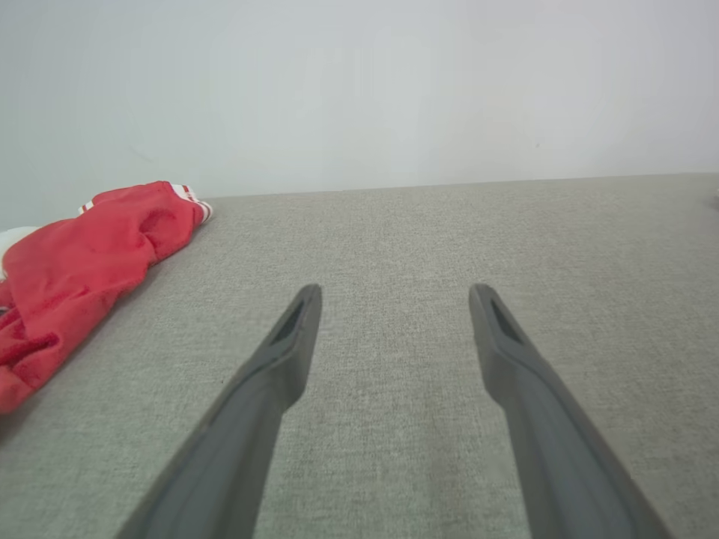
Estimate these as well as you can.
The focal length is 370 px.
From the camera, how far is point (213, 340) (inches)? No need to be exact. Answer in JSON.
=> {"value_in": 8}
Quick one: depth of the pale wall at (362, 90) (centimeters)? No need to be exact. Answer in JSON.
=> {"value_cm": 49}
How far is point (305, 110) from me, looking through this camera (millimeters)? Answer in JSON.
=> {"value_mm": 501}
